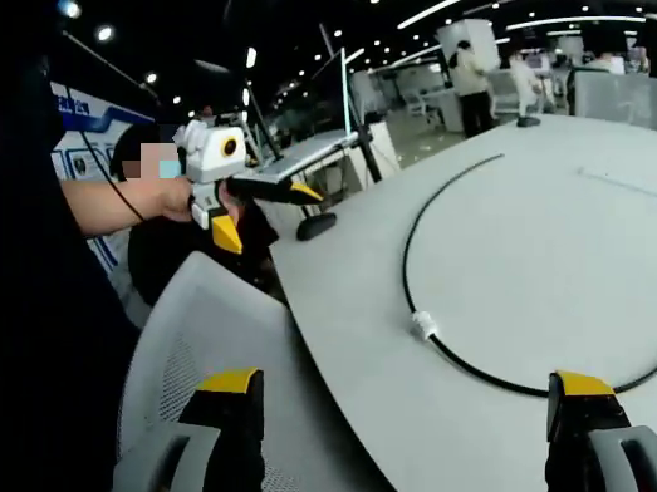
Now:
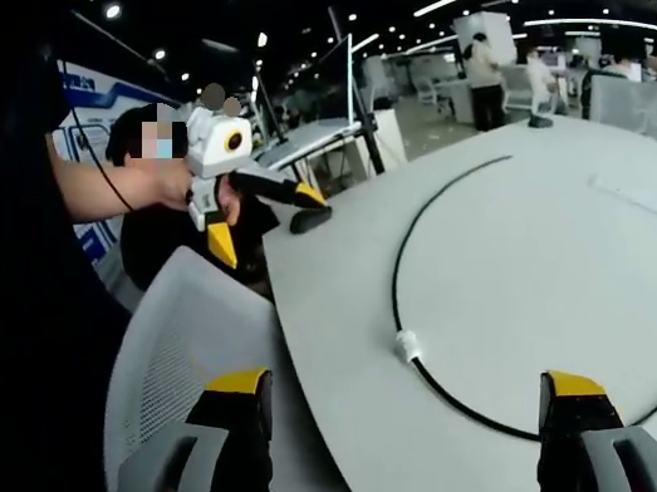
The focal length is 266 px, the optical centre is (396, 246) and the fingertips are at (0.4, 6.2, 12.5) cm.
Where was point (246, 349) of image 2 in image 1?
[266, 351]
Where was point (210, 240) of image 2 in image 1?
[215, 232]
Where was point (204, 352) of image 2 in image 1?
[224, 352]
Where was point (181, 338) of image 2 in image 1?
[199, 340]
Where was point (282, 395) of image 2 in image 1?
[305, 393]
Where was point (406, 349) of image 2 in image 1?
[423, 328]
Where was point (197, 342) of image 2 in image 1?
[217, 342]
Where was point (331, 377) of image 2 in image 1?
[352, 365]
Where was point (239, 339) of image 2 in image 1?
[258, 342]
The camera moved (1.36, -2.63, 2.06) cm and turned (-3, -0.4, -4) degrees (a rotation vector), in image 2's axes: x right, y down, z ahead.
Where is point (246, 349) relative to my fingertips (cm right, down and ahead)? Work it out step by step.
Same point in image 1: (266, 351)
Lens distortion: too large to triangulate
Depth by eye ≈ 27.6 cm
Right of the camera ≈ -18.7 cm
Down from the camera ≈ 12.9 cm
From the fingertips = (right, down, depth) - fingertips = (-18.7, 12.9, 27.6) - (0.4, 6.2, 12.5) = (-19.1, 6.7, 15.1) cm
Between the fingers? no
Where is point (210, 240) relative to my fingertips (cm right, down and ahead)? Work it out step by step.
Same point in image 1: (215, 232)
Lens distortion: too large to triangulate
Depth by eye ≈ 21.1 cm
Right of the camera ≈ -18.0 cm
Down from the camera ≈ -0.6 cm
From the fingertips = (right, down, depth) - fingertips = (-18.0, -0.6, 21.1) - (0.4, 6.2, 12.5) = (-18.4, -6.8, 8.6) cm
Between the fingers? no
